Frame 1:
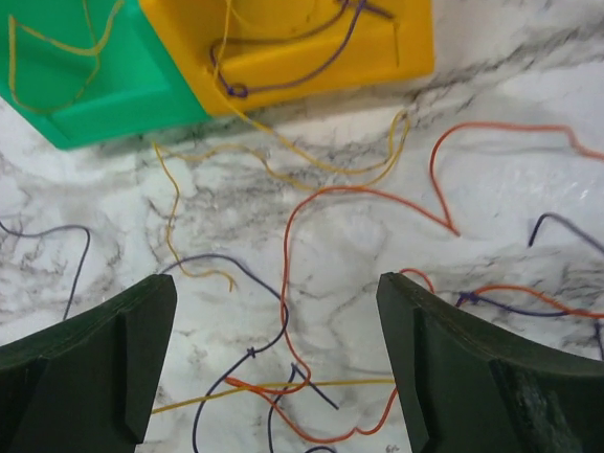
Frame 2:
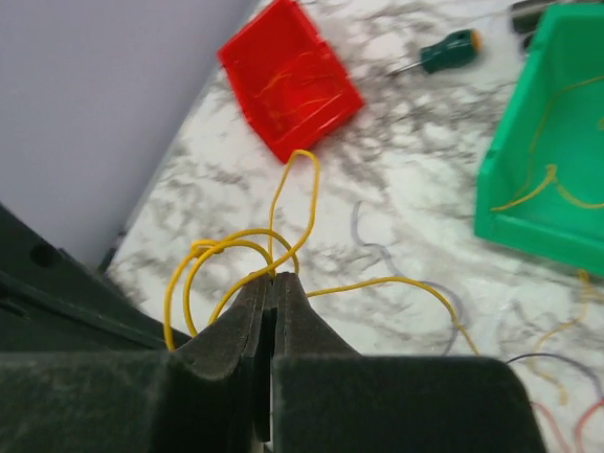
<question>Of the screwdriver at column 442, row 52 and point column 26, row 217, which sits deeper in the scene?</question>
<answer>point column 26, row 217</answer>
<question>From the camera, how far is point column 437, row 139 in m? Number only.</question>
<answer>0.427</answer>
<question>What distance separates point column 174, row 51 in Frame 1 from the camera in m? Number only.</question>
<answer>0.196</answer>
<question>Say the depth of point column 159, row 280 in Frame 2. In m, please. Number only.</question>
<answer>0.577</answer>
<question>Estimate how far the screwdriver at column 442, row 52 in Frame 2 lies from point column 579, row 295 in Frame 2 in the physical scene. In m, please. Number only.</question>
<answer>0.264</answer>
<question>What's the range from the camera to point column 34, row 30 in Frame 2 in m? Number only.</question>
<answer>0.508</answer>
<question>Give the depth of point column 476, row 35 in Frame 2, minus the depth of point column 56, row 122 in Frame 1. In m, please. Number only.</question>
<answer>0.161</answer>
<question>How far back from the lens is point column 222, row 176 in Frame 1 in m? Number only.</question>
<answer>0.263</answer>
